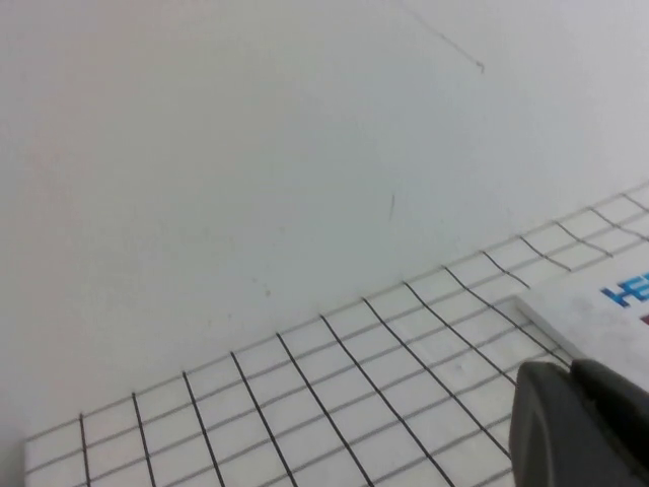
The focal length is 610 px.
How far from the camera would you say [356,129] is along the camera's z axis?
59.2 centimetres

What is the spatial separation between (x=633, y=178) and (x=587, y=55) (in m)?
0.19

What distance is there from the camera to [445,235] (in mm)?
692

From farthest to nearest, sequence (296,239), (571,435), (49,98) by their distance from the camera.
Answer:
1. (296,239)
2. (49,98)
3. (571,435)

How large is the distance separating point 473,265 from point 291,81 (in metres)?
0.32

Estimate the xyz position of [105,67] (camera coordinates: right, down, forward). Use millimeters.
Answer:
(-168, -144, 482)

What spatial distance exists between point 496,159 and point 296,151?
0.771 ft

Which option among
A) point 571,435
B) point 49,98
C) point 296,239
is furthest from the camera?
point 296,239

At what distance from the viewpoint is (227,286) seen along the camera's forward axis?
0.61 meters

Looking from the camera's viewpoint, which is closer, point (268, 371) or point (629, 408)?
point (629, 408)

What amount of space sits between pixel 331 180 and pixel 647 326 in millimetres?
321

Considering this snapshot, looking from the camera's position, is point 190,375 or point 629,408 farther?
point 190,375

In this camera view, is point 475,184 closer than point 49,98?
No

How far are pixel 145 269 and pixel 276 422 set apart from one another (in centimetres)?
18.5

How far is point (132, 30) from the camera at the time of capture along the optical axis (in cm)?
47.9

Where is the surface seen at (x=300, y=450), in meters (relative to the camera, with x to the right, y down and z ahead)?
(-0.017, 0.171, 0.528)

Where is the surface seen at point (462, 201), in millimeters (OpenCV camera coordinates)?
(158, -56, 680)

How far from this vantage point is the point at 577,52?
65.5 cm

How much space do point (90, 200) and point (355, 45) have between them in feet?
0.89

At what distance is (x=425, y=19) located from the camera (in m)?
0.57

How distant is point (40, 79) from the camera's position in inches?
18.43

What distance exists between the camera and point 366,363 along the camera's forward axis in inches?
23.87

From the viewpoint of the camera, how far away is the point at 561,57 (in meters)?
0.65
